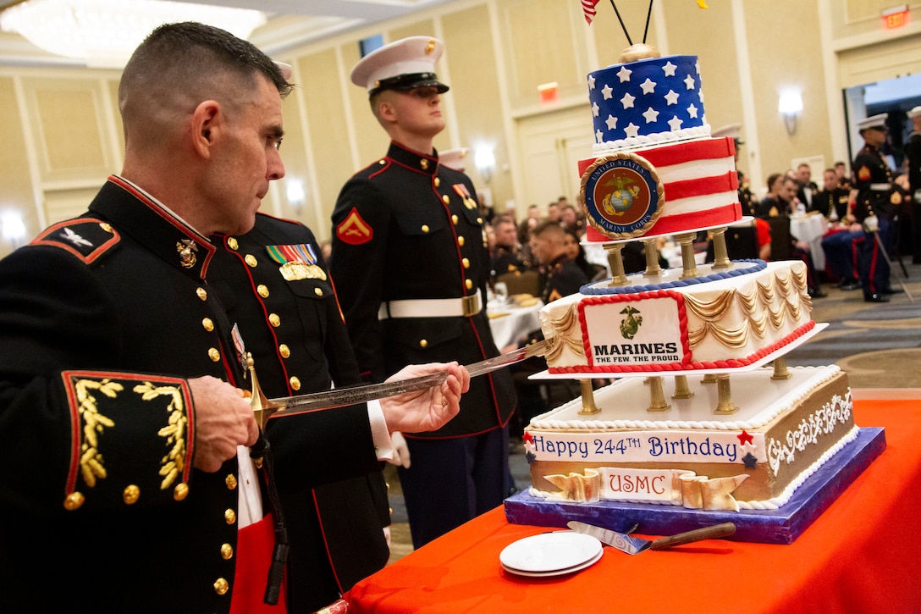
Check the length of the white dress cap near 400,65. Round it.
Best guess, 26 cm.

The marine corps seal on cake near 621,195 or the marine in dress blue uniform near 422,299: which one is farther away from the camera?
The marine in dress blue uniform.

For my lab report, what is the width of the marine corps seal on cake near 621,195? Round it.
Somewhere near 16 cm.

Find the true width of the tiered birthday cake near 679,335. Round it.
Around 53 cm, I'd say.

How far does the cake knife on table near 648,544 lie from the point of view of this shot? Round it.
239 cm or so.

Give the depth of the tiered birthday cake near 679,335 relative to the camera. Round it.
About 252 cm from the camera.

